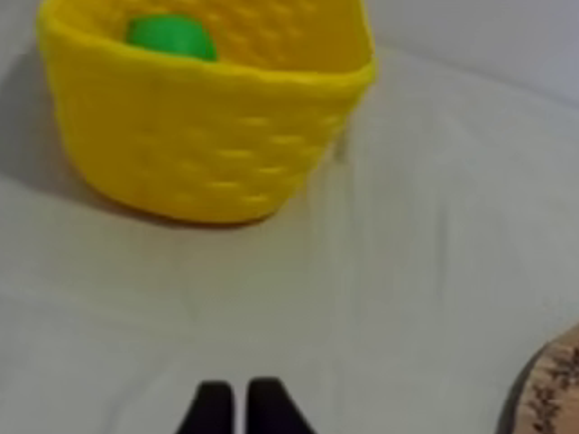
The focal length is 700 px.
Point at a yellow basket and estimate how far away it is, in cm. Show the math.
Pixel: (199, 137)
Endpoints: (49, 81), (370, 81)
Apparent size = 370 - 49 = 321 px
True size ≈ 17.5 cm
Distance = focal length · true size / apparent size = 700 · 17.5 / 321 = 38.2 cm
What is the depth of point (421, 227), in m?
0.472
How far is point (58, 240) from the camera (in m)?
0.398
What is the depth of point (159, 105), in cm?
35.1
